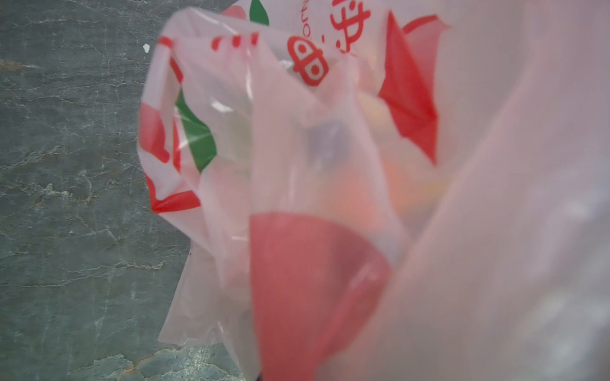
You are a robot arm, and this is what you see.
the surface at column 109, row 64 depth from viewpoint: 0.212 meters
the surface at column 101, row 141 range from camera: 0.192 meters
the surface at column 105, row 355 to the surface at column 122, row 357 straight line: 0.012 meters
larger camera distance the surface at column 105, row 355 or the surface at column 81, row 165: the surface at column 81, row 165
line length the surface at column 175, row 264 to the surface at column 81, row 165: 0.116 meters
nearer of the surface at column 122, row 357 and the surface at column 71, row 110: the surface at column 122, row 357
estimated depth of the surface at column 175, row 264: 0.177 meters
